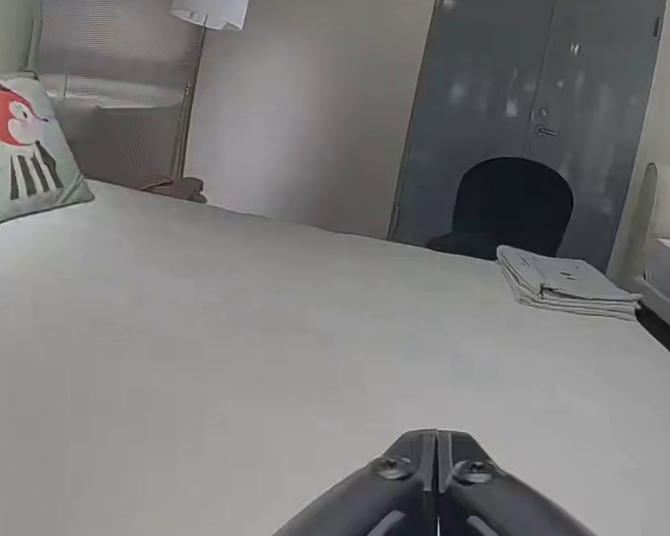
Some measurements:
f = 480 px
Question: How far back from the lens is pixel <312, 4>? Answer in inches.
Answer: Somewhere near 103.1 inches.

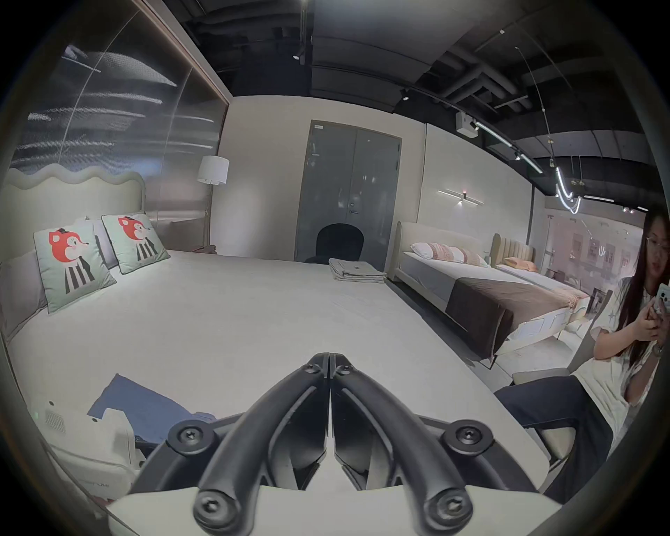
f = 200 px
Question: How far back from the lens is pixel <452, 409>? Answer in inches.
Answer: Somewhere near 12.0 inches.

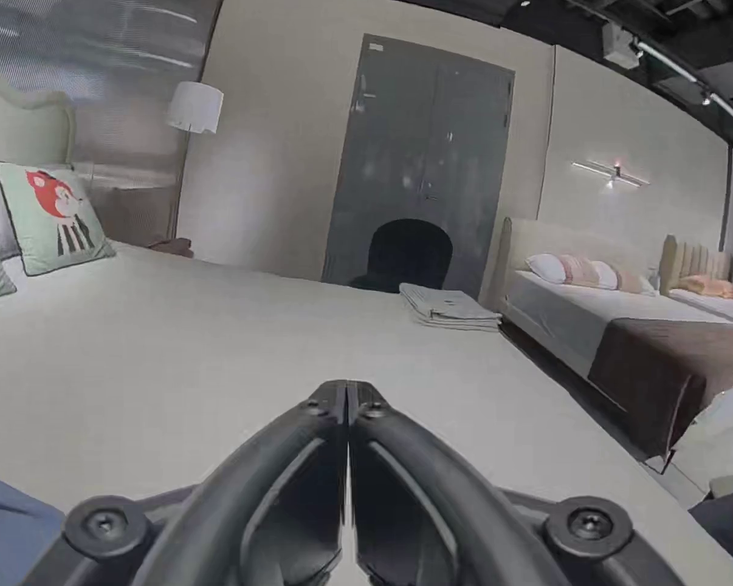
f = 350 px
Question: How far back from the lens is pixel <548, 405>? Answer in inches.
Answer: Somewhere near 26.6 inches.

